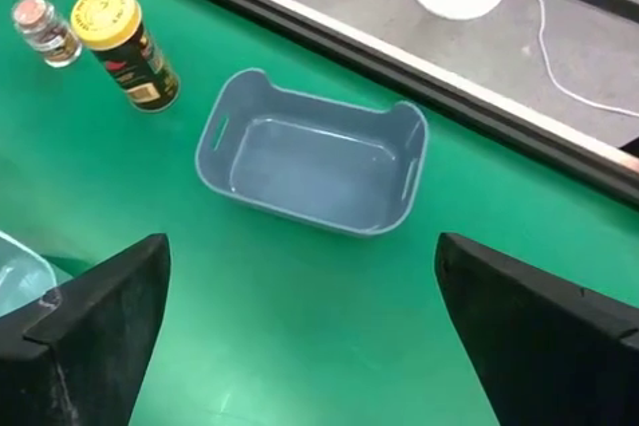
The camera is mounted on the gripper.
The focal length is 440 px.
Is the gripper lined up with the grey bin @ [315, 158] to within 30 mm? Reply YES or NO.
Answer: NO
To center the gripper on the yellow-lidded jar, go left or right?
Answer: Left
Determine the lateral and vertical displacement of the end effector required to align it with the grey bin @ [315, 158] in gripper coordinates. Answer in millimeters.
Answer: Right by 24 mm, then down by 54 mm
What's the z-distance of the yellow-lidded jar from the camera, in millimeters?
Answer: About 310 mm
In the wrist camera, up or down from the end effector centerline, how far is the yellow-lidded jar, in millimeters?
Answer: Up by 56 mm
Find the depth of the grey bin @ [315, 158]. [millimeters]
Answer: About 367 mm
